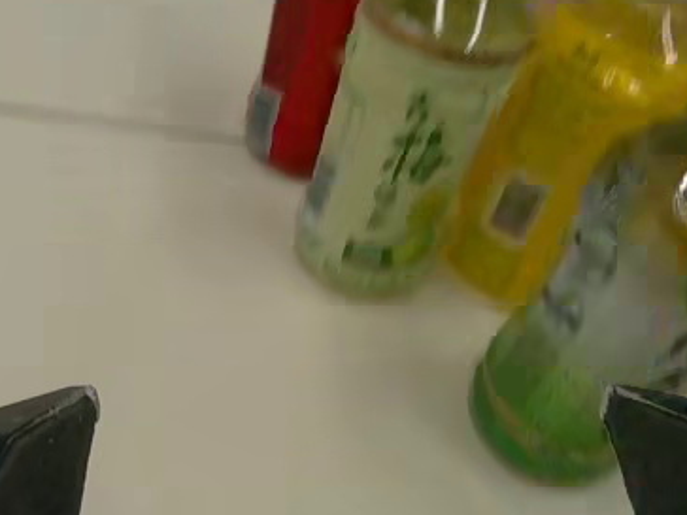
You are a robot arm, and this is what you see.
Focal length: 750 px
Between point <38, 429> and point <623, 391>, the more distant from the lens is point <623, 391>.
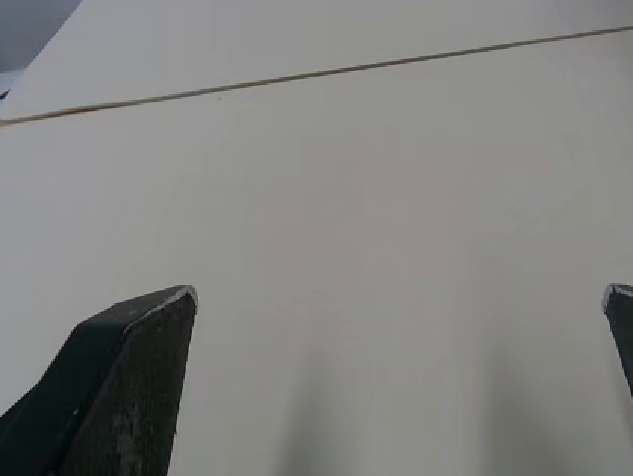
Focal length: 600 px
Between point <135, 319> and point <415, 408>, the more distant from the lens is point <415, 408>.
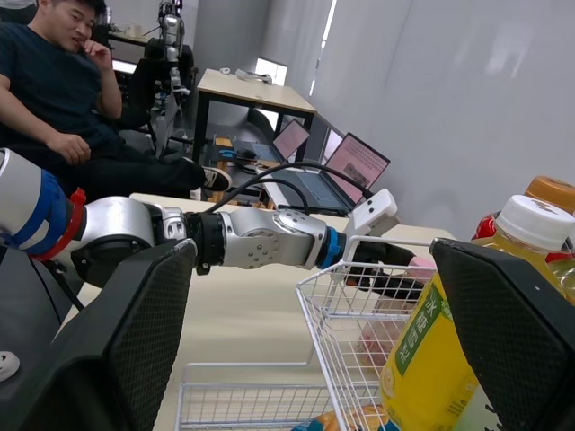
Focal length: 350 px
Between point <152, 386> and point <159, 169>, the more distant from the lens is point <159, 169>.
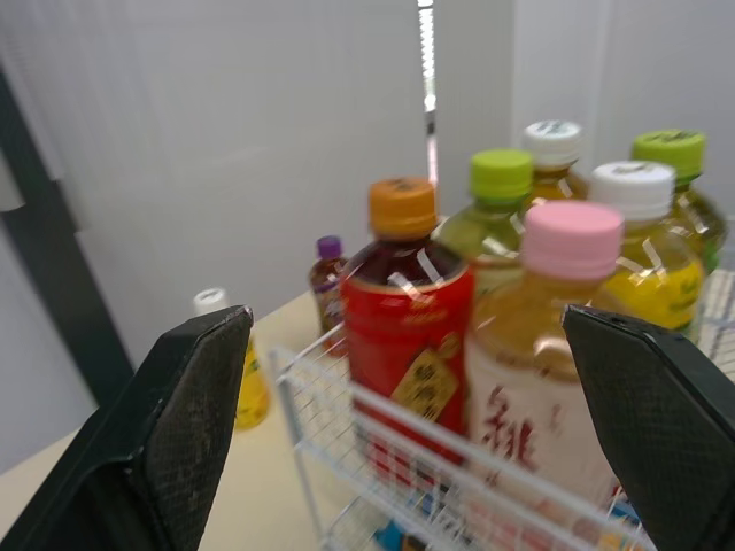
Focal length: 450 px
Between point <643, 198> and point <494, 28>, the more distant from the lens is point <494, 28>.
